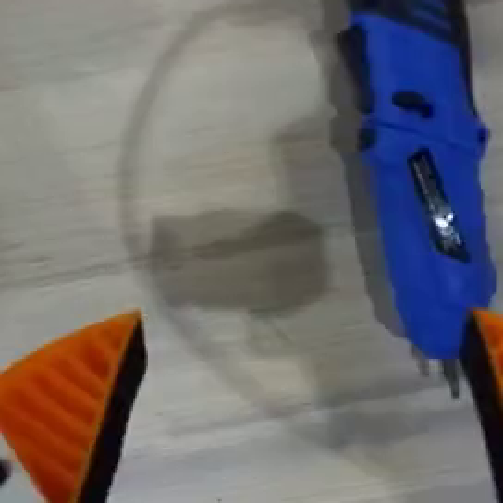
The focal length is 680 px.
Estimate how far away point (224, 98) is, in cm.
30.8
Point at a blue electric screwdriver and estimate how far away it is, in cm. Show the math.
Position in the image: (405, 37)
Edge pixels: (369, 173), (482, 152)
Span in the image = sqrt((482 - 369)^2 + (173 - 152)^2) = 115 px
True span: about 4.8 cm
Depth = focal length * true span / span in the image = 680 * 4.8 / 115 = 28.4 cm
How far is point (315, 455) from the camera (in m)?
0.358
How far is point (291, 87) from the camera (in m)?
0.308
